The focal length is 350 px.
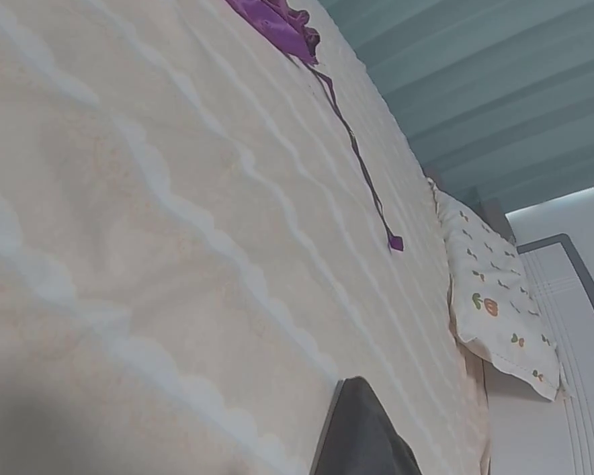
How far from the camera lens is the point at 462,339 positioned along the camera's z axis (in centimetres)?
73.9

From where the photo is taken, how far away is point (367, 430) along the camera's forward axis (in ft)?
0.66

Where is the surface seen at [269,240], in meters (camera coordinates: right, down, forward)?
(-0.018, 0.001, 0.226)

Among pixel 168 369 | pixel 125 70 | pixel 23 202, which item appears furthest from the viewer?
pixel 125 70

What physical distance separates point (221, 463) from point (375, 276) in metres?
0.29

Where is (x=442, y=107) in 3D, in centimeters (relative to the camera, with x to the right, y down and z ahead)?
(61.3, -55.1, 146.0)

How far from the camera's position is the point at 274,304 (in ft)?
0.68

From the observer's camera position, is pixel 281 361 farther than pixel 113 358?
Yes

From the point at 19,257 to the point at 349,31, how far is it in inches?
60.62

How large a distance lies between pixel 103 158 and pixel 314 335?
6.72 inches

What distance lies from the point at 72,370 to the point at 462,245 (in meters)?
1.06

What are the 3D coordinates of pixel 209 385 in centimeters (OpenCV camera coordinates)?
(-3.8, 6.5, 14.3)

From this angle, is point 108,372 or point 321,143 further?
point 321,143

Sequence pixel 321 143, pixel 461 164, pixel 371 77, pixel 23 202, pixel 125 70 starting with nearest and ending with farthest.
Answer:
pixel 23 202 < pixel 125 70 < pixel 321 143 < pixel 371 77 < pixel 461 164

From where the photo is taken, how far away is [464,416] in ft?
2.28

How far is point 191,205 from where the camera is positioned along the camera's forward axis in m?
0.18

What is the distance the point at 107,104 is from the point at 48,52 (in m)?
0.04

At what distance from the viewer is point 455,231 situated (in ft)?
3.46

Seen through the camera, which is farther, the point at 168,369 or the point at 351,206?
the point at 351,206

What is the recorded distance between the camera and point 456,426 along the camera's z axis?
586mm

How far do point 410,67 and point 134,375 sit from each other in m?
1.56

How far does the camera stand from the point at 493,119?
143.6cm

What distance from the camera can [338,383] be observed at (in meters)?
0.24
